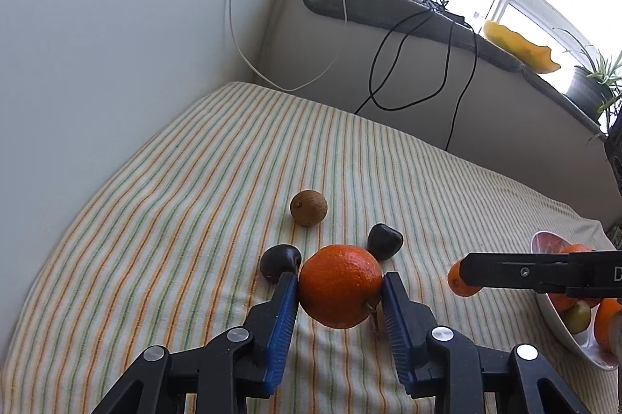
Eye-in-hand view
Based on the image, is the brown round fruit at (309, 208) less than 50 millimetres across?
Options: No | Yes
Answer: Yes
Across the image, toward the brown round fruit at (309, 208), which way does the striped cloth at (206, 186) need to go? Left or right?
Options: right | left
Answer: right
